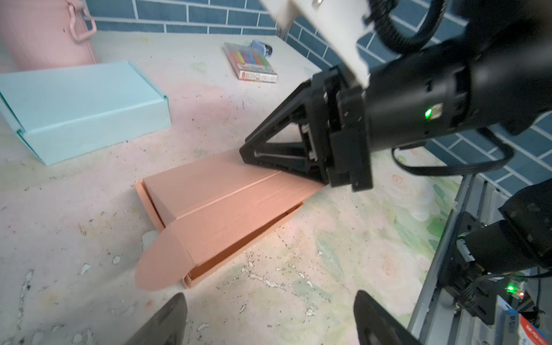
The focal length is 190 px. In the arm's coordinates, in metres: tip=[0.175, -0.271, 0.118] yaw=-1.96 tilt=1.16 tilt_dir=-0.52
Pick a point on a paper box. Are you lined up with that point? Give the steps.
Paper box: at (227, 203)
Spot straight below the gripper: (230, 327)
Gap right in the picture ≈ -0.024 m
Gap up in the picture ≈ 0.061 m
Picture right, in the arm's axes = (cos(yaw), sin(yaw)) = (cos(-1.96), sin(-1.96)) = (-0.379, -0.925)
Picture up, in the arm's axes = (-sin(yaw), cos(yaw)) = (0.925, -0.379)
Move = gap right × picture right + gap up × picture up = -0.024 × (-0.379, -0.925) + 0.061 × (0.925, -0.379) = (0.066, -0.001) m
New position = tip + move = (0.175, -0.271) + (0.066, -0.001) = (0.241, -0.272) m
Distance to move = √(0.066² + (-0.001)²) = 0.066 m
Lined up (within 0.02 m)? 0.066 ≥ 0.02, so no
